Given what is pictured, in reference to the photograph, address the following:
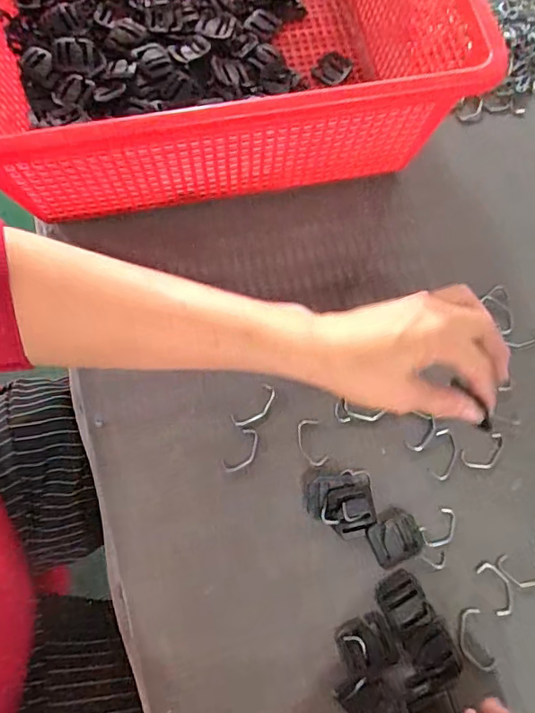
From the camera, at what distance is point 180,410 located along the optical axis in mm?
383

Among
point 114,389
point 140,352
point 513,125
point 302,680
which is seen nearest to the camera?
point 140,352

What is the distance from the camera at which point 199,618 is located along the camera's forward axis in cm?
34.7

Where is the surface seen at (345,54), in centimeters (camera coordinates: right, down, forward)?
(7.4, -28.9, 48.8)

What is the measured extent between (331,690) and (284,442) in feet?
0.536

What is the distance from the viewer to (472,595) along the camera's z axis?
13.81 inches

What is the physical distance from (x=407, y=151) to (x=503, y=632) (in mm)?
364

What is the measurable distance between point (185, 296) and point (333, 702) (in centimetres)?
27.7

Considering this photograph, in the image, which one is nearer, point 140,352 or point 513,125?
point 140,352

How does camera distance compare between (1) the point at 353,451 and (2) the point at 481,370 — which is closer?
(2) the point at 481,370

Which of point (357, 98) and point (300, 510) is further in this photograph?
point (300, 510)

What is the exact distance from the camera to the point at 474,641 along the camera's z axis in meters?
0.341

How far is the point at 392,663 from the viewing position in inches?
13.20

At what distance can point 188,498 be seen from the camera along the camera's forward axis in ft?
1.214

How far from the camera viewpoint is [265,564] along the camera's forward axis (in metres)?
0.355

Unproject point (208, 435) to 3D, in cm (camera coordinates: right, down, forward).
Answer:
(-4.4, 5.9, 38.0)

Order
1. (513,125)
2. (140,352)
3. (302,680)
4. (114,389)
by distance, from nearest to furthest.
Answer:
1. (140,352)
2. (302,680)
3. (114,389)
4. (513,125)

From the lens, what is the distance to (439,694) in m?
0.330

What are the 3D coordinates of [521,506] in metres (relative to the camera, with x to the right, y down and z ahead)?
(0.184, 0.109, 0.371)

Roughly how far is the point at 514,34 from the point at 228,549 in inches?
21.71

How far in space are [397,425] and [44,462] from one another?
11.73 inches

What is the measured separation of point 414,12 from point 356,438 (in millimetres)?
399

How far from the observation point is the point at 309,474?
371 millimetres
